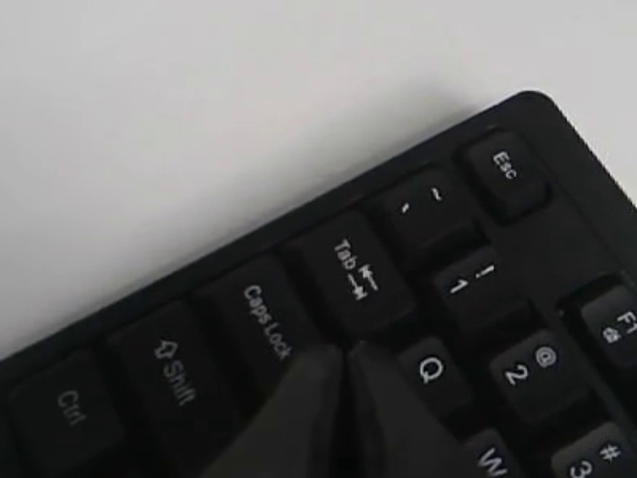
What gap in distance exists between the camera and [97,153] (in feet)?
0.603

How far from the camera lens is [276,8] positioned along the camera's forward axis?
0.201 m

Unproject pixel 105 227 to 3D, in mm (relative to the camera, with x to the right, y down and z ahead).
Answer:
(-47, -3, 176)

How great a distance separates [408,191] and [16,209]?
8.8cm

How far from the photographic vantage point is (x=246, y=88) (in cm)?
19.1

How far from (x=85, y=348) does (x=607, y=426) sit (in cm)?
9.6

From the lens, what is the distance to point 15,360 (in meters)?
0.149

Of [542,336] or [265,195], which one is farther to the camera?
[265,195]

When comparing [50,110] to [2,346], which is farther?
[50,110]

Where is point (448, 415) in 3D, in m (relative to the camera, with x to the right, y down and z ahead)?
(0.023, 0.031, 0.141)

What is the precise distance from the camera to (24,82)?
19.1 cm

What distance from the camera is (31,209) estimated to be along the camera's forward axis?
178 mm

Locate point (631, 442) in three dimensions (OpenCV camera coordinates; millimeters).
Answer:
(55, 36, 139)

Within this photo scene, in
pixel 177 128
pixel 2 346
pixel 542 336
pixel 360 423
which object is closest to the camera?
pixel 360 423

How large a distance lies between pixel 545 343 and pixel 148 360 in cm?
7.3

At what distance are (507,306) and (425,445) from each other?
2.70 inches

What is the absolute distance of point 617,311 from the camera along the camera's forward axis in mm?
147

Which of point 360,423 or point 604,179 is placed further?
point 604,179

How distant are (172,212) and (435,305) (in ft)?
0.214

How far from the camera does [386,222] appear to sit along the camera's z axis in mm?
155

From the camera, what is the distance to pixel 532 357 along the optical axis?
144 mm

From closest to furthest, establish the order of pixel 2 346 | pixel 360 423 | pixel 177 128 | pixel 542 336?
1. pixel 360 423
2. pixel 542 336
3. pixel 2 346
4. pixel 177 128

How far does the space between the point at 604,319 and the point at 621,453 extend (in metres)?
0.024
